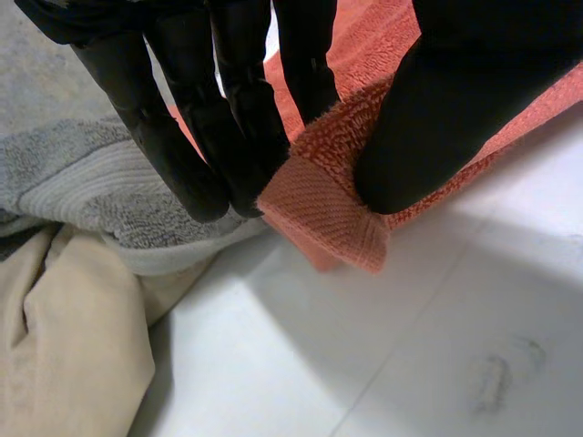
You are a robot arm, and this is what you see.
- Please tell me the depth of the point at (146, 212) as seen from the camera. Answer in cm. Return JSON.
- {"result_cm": 18.9}
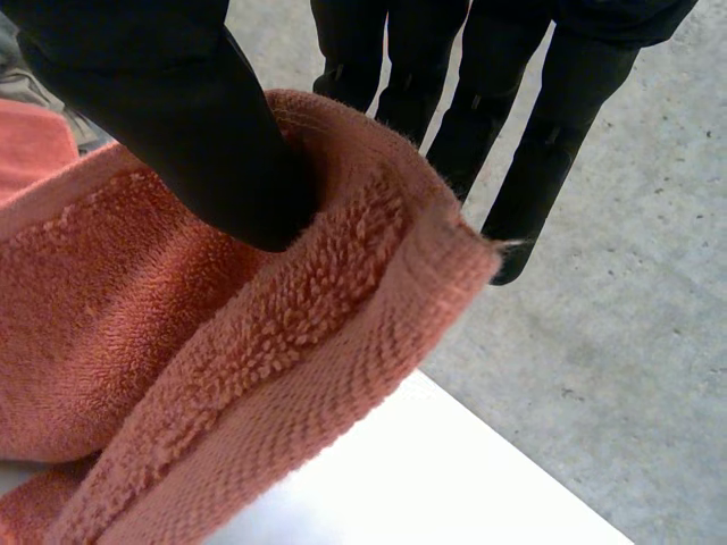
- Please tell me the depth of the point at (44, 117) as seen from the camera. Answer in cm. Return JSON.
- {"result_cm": 53.0}
